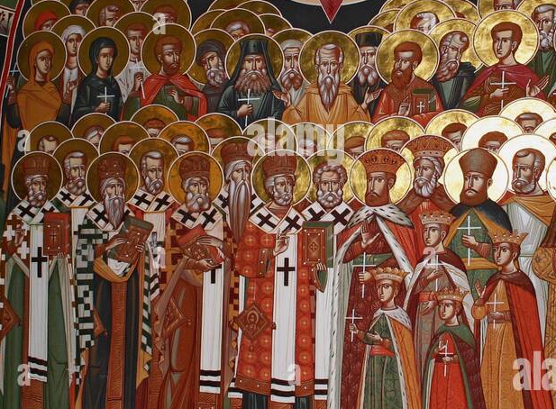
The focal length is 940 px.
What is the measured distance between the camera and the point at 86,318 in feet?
22.5

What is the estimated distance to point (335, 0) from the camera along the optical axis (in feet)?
21.4

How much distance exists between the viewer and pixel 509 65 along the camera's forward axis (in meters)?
6.14

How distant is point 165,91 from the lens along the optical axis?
6773 mm

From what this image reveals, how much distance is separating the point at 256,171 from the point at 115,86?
49.4 inches

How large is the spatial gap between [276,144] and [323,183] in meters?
0.44

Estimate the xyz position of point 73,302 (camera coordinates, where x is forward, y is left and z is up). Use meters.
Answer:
(6.90, 1.49, -0.71)

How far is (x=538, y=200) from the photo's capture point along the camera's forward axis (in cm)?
604

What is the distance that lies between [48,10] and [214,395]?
3.09 metres

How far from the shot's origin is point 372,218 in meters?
6.33

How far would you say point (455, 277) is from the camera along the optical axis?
6.17 metres

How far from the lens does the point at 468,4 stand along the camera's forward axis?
6250mm

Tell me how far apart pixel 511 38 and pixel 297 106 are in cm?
151

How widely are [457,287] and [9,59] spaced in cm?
371

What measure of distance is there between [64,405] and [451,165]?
10.8 ft

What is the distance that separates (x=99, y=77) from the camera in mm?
6917

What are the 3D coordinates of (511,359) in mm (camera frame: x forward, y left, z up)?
(6047, -1498, -991)

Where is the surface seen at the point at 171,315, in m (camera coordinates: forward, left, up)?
(6.67, 0.75, -0.78)
